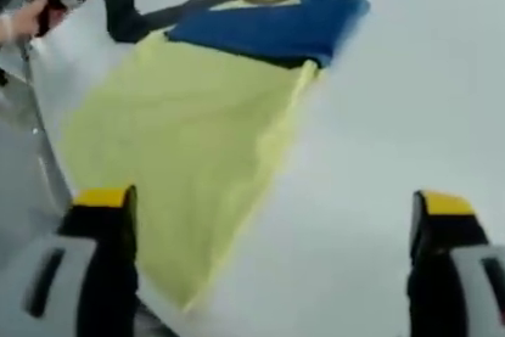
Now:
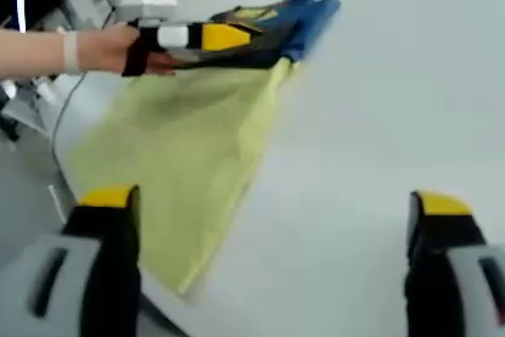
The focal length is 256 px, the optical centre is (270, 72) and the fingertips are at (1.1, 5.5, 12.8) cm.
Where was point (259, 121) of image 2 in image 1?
[279, 125]
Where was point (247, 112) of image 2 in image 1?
[267, 113]
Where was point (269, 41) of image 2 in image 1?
[293, 36]
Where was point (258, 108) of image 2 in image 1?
[279, 111]
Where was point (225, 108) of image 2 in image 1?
[242, 106]
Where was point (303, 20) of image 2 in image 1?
[331, 18]
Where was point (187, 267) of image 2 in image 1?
[192, 279]
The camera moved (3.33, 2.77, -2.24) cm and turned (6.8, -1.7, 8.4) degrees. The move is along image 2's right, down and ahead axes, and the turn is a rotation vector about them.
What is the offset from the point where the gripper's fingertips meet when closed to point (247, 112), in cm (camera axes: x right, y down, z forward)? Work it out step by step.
Match in image 1: (267, 113)
Lens distortion: small
Corrected for the turn = (267, 113) rotated by (-6.8, 1.7, -8.4) degrees = (283, 144)
Disparity in x = 283 - 247 = 36 px
Pixels from centre = 283 - 270 = 13 px
Depth = (focal length · move right - pixels from centre · move ahead) / disparity = (256 · 3.33 - 13 · (-2.24)) / 36 = (852.48 - (-29.12)) / 36 = 881.6 / 36 = 24.5 cm
Right of the camera = (x - centre x) · depth / focal length = (247 - 270) · 24.5 / 256 = -2.2 cm
Down from the camera = (y - centre y) · depth / focal length = (112 - 72) · 24.5 / 256 = 3.8 cm
Offset = (right, down, depth) - fingertips = (-2.2, 3.8, 24.5) - (1.1, 5.5, 12.8) = (-3.3, -1.7, 11.7) cm
Between the fingers? no
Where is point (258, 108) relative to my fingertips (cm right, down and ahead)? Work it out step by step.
Match in image 1: (279, 111)
Lens distortion: small
Corrected for the turn = (279, 111) rotated by (-6.8, 1.7, -8.4) degrees = (295, 140)
Disparity in x = 295 - 258 = 37 px
Pixels from centre = 295 - 270 = 25 px
Depth = (focal length · move right - pixels from centre · move ahead) / disparity = (256 · 3.33 - 25 · (-2.24)) / 37 = (852.48 - (-56)) / 37 = 908.48 / 37 = 24.6 cm
Right of the camera = (x - centre x) · depth / focal length = (258 - 270) · 24.6 / 256 = -1.2 cm
Down from the camera = (y - centre y) · depth / focal length = (108 - 72) · 24.6 / 256 = 3.5 cm
Offset = (right, down, depth) - fingertips = (-1.2, 3.5, 24.6) - (1.1, 5.5, 12.8) = (-2.3, -2.0, 11.8) cm
Between the fingers? no
